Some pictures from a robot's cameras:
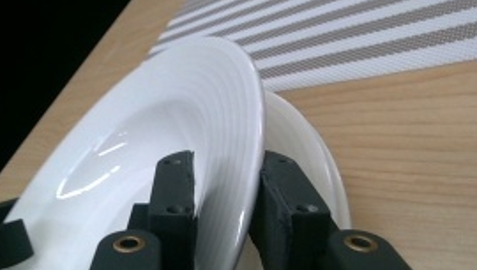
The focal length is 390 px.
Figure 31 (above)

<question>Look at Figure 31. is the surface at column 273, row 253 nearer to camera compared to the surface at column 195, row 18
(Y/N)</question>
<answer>Y.</answer>
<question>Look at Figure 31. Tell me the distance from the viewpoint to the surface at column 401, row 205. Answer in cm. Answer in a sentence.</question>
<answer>The surface at column 401, row 205 lies at roughly 15.7 centimetres from the camera.</answer>
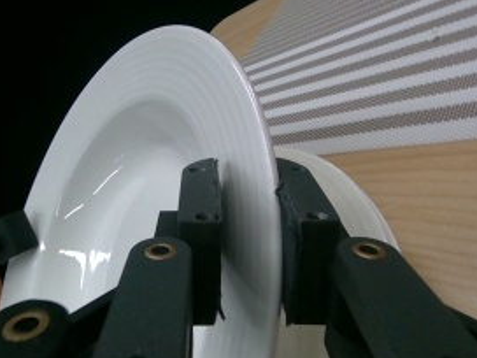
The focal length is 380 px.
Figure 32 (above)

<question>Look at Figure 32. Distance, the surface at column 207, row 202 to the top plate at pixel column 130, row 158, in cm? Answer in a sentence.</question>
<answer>The distance of the surface at column 207, row 202 from the top plate at pixel column 130, row 158 is about 13.1 centimetres.</answer>
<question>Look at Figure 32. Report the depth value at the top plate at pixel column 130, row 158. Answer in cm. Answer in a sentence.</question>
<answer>The range from the camera to the top plate at pixel column 130, row 158 is 20.0 centimetres.</answer>
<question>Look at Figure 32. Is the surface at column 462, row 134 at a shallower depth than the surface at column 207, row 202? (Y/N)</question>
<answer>N.</answer>
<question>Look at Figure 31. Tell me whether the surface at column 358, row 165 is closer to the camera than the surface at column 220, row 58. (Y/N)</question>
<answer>N.</answer>
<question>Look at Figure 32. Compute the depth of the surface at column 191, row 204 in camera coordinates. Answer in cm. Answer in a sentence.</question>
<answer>The estimated depth of the surface at column 191, row 204 from the camera is 7.9 centimetres.</answer>
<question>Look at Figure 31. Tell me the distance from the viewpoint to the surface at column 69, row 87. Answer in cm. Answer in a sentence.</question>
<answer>The z-distance from the camera to the surface at column 69, row 87 is 51.8 centimetres.</answer>
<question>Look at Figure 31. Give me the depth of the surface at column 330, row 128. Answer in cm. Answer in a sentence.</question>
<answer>The z-distance from the camera to the surface at column 330, row 128 is 20.5 centimetres.</answer>
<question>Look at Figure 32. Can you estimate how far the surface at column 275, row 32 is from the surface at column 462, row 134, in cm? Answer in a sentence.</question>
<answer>Going straight from the surface at column 462, row 134 to the surface at column 275, row 32 covers 30.2 centimetres.</answer>
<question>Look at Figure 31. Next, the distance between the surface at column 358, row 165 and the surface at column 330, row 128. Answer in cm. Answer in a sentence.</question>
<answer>distance from the surface at column 358, row 165 to the surface at column 330, row 128 is roughly 3.0 centimetres</answer>
